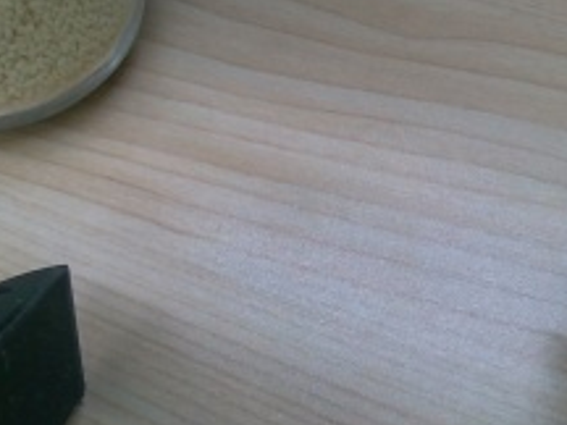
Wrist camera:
deeper object, pixel column 521, row 371 vs the table at column 363, row 195	the table at column 363, row 195
pixel column 347, row 61 z-depth	185 millimetres
distance from camera to pixel column 410, row 279	145 millimetres
line length pixel column 521, row 371 to the table at column 363, row 195	60 millimetres
est. distance pixel column 72, row 53 to pixel column 410, row 279	109 millimetres
camera-to-pixel column 72, row 53 distance	157 millimetres
distance from camera to pixel column 489, row 43	187 millimetres
